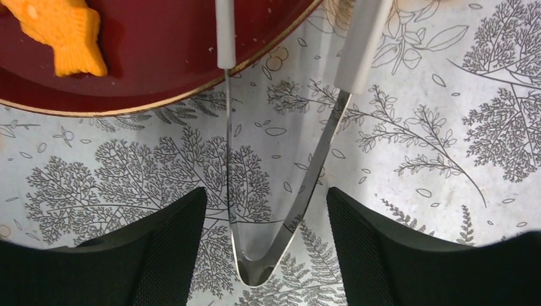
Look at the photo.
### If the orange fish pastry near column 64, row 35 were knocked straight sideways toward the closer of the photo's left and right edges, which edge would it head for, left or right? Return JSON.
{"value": "left"}

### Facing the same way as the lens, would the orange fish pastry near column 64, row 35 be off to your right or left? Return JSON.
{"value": "left"}

